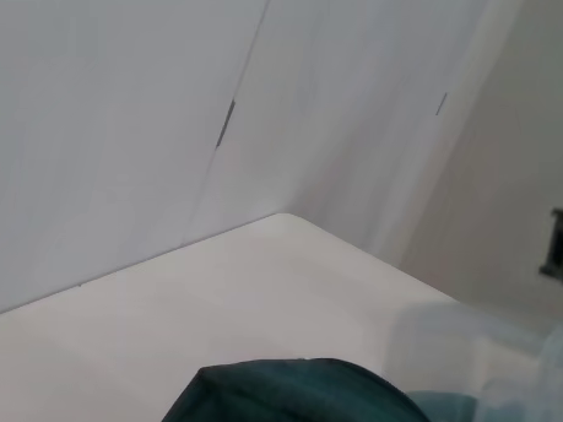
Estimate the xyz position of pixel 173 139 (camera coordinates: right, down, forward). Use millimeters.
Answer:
(-81, -54, 558)

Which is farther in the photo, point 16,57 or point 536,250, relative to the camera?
point 536,250

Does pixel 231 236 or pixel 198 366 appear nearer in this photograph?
pixel 198 366

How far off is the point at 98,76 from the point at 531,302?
4.444ft

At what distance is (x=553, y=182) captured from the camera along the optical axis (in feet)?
5.09

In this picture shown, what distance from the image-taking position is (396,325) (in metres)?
0.69

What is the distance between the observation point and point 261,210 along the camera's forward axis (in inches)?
31.01

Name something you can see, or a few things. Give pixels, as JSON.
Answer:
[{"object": "lunch box", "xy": [521, 391]}]

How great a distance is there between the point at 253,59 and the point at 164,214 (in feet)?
0.48

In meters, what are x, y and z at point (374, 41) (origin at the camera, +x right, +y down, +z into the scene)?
(0.104, -0.190, 0.837)

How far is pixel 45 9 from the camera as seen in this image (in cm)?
38.3

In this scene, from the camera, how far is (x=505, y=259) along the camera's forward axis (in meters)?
1.62

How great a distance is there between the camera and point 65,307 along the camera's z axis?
507 mm

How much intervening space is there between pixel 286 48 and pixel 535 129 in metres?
1.04

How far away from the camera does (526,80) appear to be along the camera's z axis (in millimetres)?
1542

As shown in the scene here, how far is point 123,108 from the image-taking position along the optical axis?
19.02 inches

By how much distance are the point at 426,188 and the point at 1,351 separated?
120.6cm

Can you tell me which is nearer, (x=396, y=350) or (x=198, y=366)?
(x=198, y=366)
